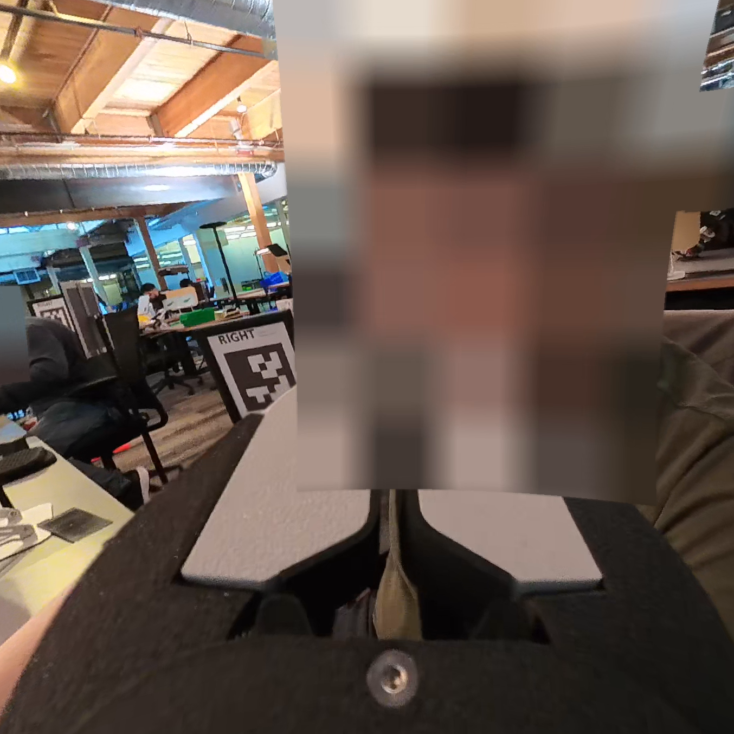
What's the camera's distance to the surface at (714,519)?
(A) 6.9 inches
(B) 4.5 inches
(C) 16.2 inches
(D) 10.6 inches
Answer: (D) 10.6 inches
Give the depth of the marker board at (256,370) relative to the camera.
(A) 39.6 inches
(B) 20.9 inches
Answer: (A) 39.6 inches
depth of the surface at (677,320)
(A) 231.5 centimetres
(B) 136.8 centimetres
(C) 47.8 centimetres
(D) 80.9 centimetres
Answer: (C) 47.8 centimetres
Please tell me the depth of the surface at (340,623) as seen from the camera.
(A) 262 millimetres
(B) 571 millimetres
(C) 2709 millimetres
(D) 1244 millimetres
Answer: (B) 571 millimetres
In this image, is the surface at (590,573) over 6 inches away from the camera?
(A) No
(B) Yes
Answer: (A) No
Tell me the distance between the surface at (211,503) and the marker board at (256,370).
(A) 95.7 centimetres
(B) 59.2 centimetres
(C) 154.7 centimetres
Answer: (A) 95.7 centimetres
